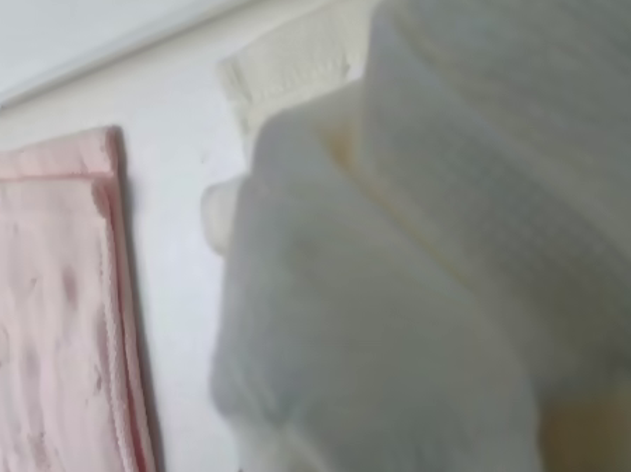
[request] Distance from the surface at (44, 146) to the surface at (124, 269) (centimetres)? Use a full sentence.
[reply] A straight line from the surface at (124, 269) to the surface at (44, 146) would be 6.4cm long.
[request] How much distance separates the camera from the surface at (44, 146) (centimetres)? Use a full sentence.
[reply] The surface at (44, 146) has a depth from the camera of 31.6cm.
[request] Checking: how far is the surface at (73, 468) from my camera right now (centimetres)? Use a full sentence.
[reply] The range from the camera to the surface at (73, 468) is 33.2cm.
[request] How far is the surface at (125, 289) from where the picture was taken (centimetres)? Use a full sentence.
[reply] The depth of the surface at (125, 289) is 28.6cm.
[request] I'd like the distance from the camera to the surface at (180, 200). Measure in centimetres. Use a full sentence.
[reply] Measured from the camera, the surface at (180, 200) is 25.8cm away.
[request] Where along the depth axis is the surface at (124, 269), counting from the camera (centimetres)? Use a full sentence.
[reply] Relative to the camera, the surface at (124, 269) sits at a depth of 28.5cm.
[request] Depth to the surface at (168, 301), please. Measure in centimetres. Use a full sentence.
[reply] Measured from the camera, the surface at (168, 301) is 27.2cm away.
